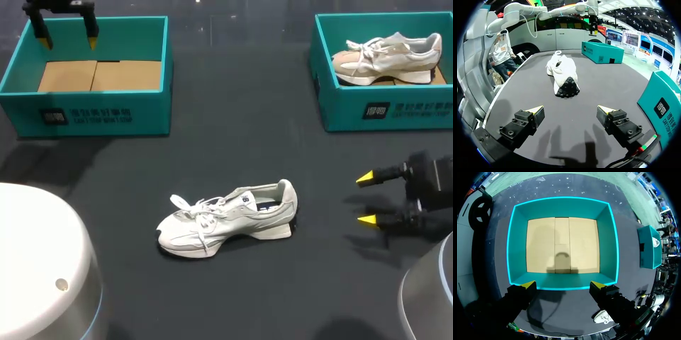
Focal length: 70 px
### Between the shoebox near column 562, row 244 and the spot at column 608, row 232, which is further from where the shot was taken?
shoebox near column 562, row 244

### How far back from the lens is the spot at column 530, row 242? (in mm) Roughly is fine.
322

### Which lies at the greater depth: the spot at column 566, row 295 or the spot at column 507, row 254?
spot at column 566, row 295

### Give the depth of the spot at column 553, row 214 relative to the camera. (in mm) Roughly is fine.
297

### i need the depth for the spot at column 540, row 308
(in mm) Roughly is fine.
330

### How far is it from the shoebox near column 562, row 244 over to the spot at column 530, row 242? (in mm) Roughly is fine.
154

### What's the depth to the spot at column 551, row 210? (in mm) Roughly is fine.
266

